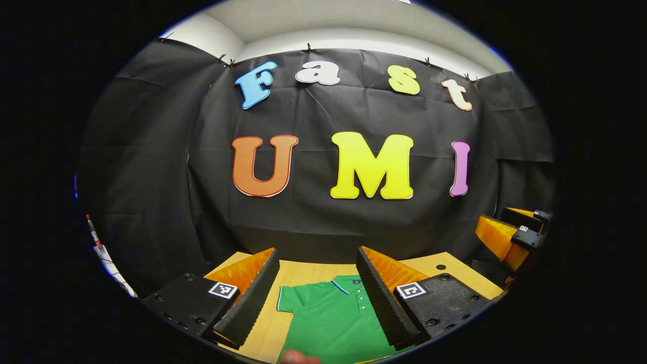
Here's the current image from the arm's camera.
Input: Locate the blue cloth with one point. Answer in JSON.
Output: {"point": null}
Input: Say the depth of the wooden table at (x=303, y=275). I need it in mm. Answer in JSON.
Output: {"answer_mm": 538}
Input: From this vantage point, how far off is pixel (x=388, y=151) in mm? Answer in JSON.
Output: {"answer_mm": 614}
